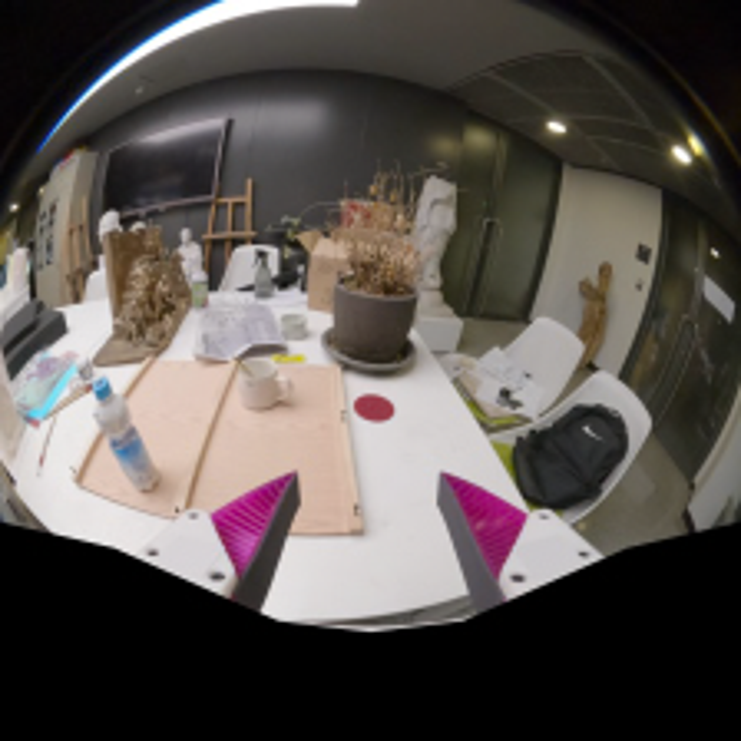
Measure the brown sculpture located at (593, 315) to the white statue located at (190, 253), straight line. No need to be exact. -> Roughly 412 cm.
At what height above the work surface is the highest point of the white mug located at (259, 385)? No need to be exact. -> Roughly 8 cm.
